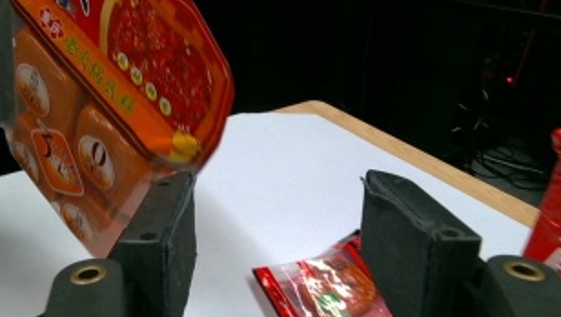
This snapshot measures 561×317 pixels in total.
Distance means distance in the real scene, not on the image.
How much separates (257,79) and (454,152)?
0.91m

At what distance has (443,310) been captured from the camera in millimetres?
72

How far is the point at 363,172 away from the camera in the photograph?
1.750ft

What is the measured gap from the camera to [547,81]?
178.9 centimetres

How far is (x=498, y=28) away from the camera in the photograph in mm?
1807

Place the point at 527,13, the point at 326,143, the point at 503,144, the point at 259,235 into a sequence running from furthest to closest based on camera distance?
the point at 503,144, the point at 527,13, the point at 326,143, the point at 259,235

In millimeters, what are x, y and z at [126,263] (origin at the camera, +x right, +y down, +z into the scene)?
(-26, 18, 65)

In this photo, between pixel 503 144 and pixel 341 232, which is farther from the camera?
pixel 503 144

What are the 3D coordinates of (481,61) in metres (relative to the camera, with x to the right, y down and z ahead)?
(0.849, -0.413, 1.774)

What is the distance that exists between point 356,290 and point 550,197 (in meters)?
0.16

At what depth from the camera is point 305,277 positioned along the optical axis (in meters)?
0.34

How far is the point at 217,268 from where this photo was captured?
0.37 meters

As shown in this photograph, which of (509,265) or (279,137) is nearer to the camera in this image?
(509,265)

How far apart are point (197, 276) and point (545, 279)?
1.089ft

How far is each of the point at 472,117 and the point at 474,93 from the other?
106 millimetres

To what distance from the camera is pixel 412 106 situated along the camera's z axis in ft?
5.57

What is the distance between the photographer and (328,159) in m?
0.56

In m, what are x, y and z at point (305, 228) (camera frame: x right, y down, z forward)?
(0.025, 0.076, 0.428)

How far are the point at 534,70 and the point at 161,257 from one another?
2.19 meters

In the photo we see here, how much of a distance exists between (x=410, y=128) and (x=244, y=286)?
1.52 meters

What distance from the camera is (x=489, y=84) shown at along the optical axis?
187.3cm

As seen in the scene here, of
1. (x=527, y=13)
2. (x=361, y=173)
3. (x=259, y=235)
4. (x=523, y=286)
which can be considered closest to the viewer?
(x=523, y=286)

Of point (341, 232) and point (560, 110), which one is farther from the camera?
point (560, 110)
